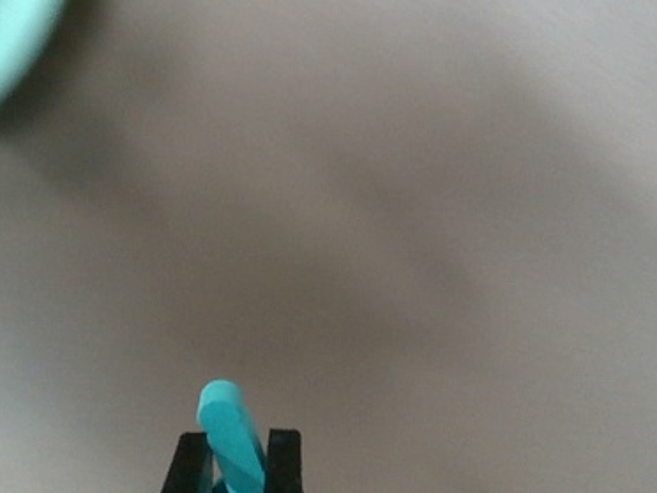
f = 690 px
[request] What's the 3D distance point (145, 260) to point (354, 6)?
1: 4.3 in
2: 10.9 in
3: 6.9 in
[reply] 1
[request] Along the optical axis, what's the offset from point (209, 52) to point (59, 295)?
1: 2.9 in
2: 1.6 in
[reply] 2
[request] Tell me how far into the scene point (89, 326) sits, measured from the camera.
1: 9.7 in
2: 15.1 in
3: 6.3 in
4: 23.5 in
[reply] 1
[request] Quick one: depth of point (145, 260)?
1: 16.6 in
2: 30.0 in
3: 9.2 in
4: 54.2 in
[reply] 3
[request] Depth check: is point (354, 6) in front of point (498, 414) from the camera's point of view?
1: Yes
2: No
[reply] 1
